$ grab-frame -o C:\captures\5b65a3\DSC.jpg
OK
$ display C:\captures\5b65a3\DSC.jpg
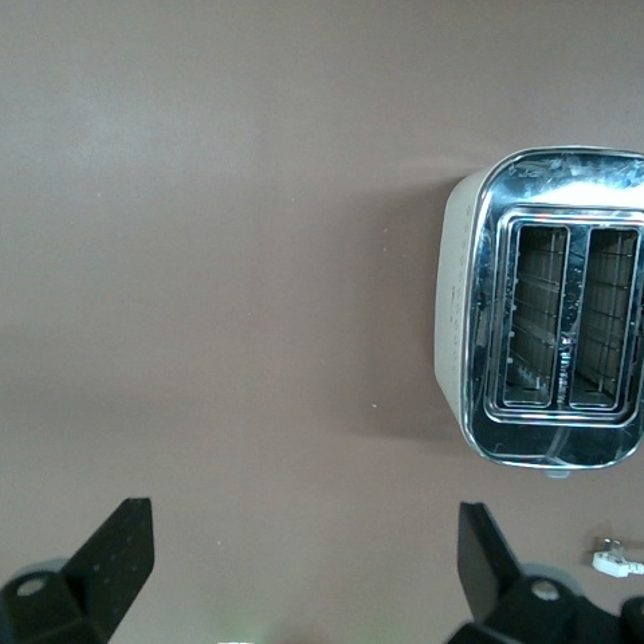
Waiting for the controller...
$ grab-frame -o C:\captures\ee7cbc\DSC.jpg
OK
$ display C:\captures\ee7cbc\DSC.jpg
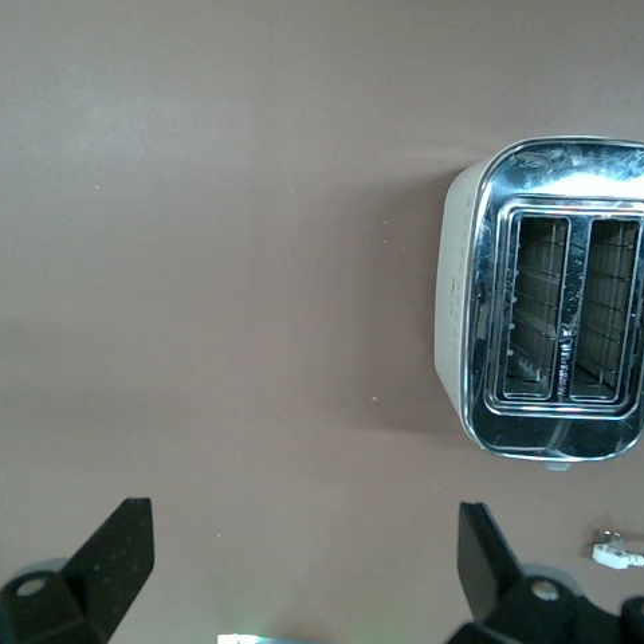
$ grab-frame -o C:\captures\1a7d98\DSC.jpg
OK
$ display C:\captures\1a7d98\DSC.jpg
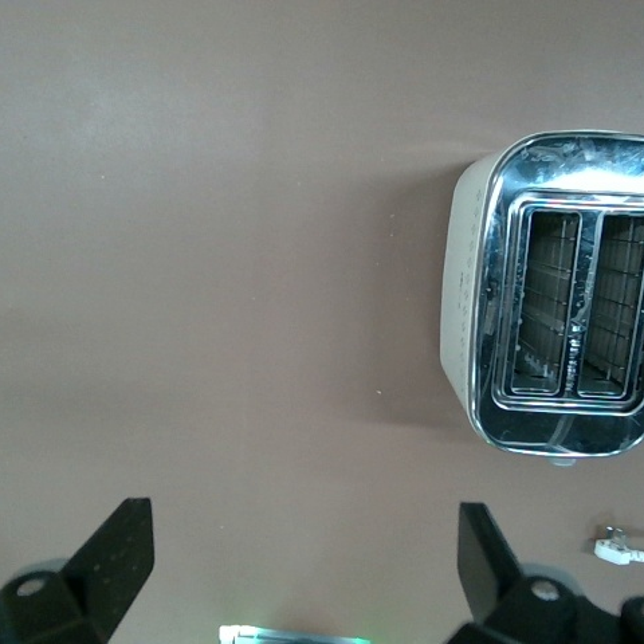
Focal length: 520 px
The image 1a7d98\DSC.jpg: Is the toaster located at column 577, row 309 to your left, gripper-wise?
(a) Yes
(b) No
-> (b) No
